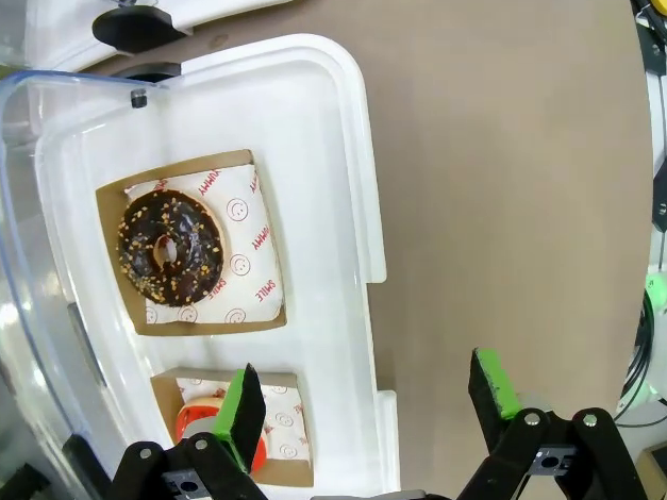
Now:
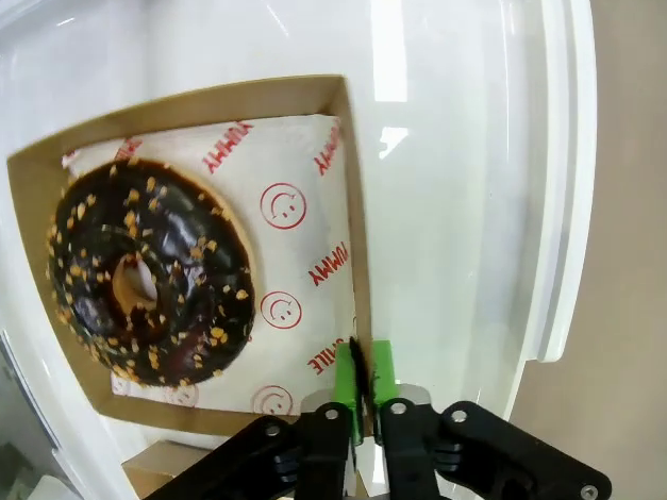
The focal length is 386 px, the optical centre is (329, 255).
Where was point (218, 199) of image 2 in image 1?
[205, 206]
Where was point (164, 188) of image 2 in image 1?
[179, 202]
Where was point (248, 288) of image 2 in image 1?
[219, 247]
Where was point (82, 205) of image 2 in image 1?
[140, 211]
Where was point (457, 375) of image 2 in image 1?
[340, 301]
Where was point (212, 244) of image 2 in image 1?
[201, 226]
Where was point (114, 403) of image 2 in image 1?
[148, 327]
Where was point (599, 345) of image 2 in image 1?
[441, 285]
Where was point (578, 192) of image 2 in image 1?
[371, 186]
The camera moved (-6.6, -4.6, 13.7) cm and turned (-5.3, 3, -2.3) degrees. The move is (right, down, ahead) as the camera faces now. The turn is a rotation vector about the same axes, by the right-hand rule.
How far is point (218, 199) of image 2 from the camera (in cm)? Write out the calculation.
Same point in image 1: (205, 206)
Lens distortion: small
Without the rotation = (205, 206) rotated by (5.3, -3, 2.3) degrees = (183, 162)
Parallax in y = 162 - 199 = -37 px
Pixels from centre = 162 - 255 = -93 px
Depth = (focal length · move down - pixels from centre · move ahead) / parallax = (386 · (-4.6) - (-93) · 13.7) / (-37) = (-1775.6 - (-1274.1)) / (-37) = -501.5 / (-37) = 13.6 cm
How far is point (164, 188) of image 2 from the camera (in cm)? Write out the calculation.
Same point in image 1: (179, 202)
Lens distortion: too large to triangulate
Estimated depth ≈ 12.1 cm
